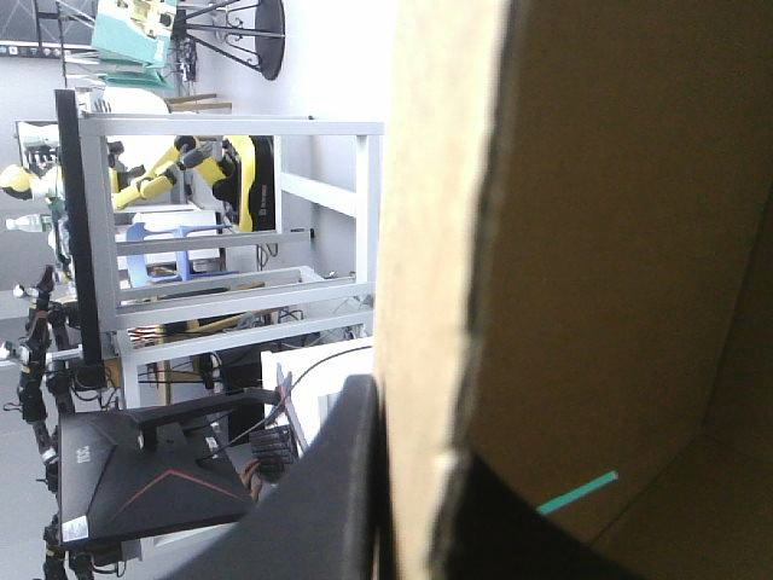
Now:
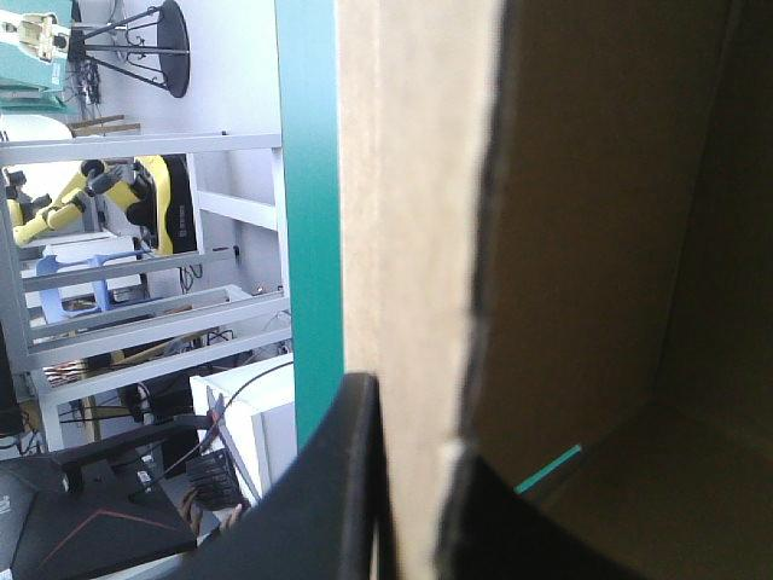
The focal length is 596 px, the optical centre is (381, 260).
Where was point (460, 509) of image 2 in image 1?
on the gripper
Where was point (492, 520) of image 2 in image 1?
on the gripper
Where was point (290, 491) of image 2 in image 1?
on the gripper
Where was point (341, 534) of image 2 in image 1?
on the gripper
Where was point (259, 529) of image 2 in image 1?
on the gripper
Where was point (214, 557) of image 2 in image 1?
on the gripper
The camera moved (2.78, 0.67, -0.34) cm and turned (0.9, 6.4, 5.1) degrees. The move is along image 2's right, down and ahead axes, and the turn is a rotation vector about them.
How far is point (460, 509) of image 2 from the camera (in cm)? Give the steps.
In image 1: it moves with the camera, so can't triangulate
Depth: about 7.1 cm
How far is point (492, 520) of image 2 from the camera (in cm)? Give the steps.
In image 1: it moves with the camera, so can't triangulate
Depth: about 6.9 cm
